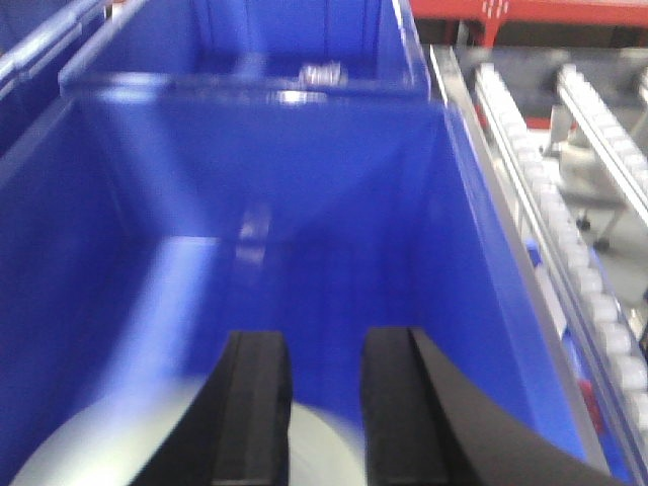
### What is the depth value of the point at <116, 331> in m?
0.466m.

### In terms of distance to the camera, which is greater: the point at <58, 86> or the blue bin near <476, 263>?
The point at <58, 86>.

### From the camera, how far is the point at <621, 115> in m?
0.974m.

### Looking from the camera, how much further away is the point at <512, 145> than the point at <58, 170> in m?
0.347m.

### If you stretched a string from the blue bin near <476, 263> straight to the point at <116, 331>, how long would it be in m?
0.330m.

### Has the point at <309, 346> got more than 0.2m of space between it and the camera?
Yes.

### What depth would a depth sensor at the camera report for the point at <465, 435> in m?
0.074m.

